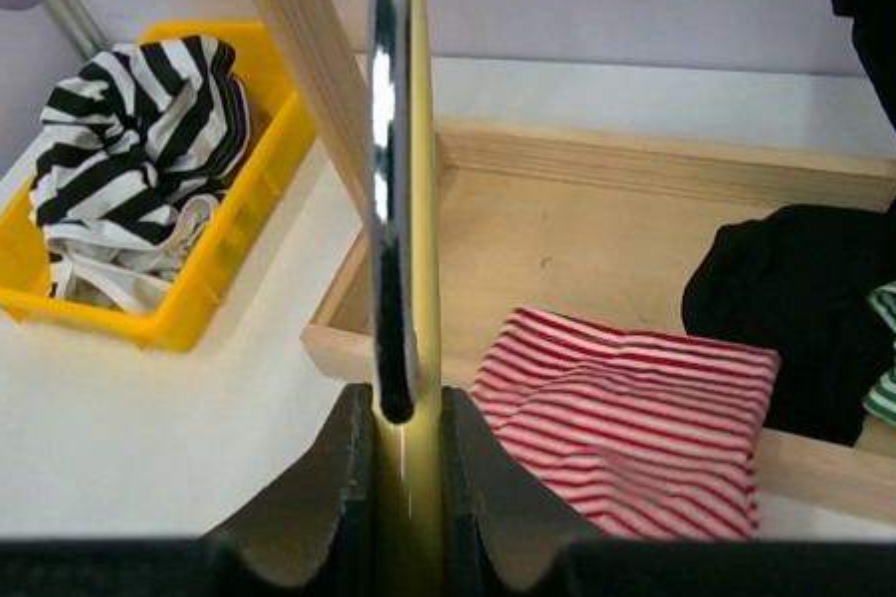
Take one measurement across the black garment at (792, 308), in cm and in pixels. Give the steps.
Real span ≈ 13.4 cm
Edges: (695, 273), (890, 344)
Span in the image = √((890 - 695)² + (344 - 273)²) = 208 px
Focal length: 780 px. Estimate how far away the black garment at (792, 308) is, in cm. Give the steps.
Distance = focal length × real span / span in the image = 780 × 13.4 / 208 = 50.2 cm
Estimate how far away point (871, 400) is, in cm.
44.3
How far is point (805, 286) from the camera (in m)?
0.52
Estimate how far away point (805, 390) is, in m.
0.48
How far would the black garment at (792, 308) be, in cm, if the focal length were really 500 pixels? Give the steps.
Distance = focal length × real span / span in the image = 500 × 13.4 / 208 = 32.2 cm
